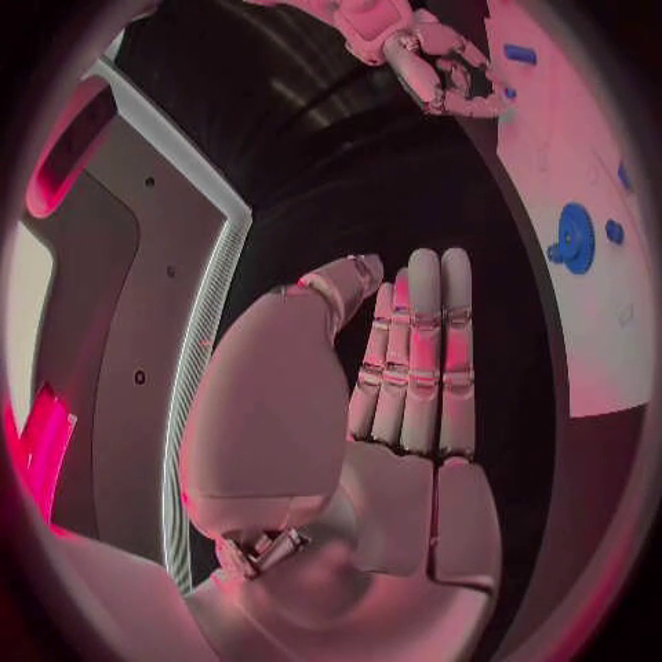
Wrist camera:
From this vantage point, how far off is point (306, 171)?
Maybe 123.6cm.
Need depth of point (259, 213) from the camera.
It's roughly 153.2cm from the lens.
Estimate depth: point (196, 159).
Approximately 110.2cm.
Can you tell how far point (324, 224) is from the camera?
About 96.6cm from the camera.
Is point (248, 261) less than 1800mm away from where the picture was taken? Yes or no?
Yes.
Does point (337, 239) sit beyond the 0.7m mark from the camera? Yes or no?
Yes.
